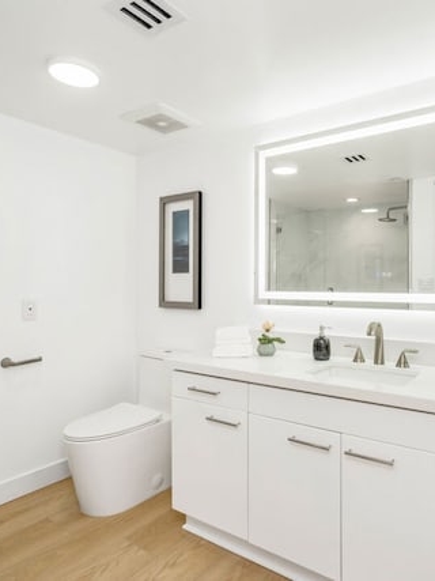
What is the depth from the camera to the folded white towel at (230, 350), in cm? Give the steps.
Opposite edges: (211, 350), (254, 350)
Physical size parallel to the image plane ≈ 22.9 cm
Size in pixels = 254 − 211 = 43 px
Focal length ≈ 400 px
Depth = focal length × physical size ÷ size in pixels = 400 × 22.9 ÷ 43 = 213.0 cm
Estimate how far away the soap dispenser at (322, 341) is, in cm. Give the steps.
Opposite edges: (321, 325), (321, 361)
Physical size parallel to the image plane ≈ 18.7 cm
Size in pixels = 361 − 325 = 36 px
Depth = focal length × physical size ÷ size in pixels = 400 × 18.7 ÷ 36 = 207.8 cm
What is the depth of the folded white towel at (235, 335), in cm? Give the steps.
Opposite edges: (214, 335), (250, 334)
Physical size parallel to the image plane ≈ 19.8 cm
Size in pixels = √((250 − 214)² + (335 − 334)²) = 36 px
Depth = focal length × physical size ÷ size in pixels = 400 × 19.8 ÷ 36 = 220.0 cm
